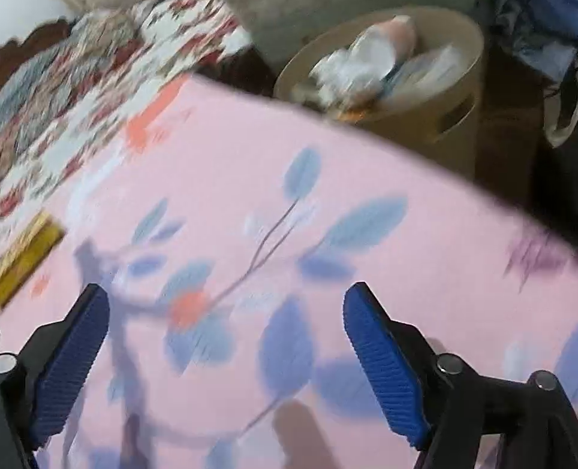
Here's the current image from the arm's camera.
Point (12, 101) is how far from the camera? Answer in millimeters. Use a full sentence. The z-distance from the camera to point (12, 101) is 1532 millimeters.
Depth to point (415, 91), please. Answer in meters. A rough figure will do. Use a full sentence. Point (415, 91) appears at a camera distance of 0.27 meters.
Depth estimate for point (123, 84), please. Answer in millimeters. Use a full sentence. Seen from the camera, point (123, 84) lies at a depth of 1028 millimeters.
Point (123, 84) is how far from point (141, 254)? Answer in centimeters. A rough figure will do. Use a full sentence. The vector from point (141, 254) to point (123, 84) has a length of 100 centimeters.
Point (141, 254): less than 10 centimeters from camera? no
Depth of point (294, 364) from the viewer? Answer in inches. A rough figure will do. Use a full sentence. Point (294, 364) appears at a camera distance of 6 inches.
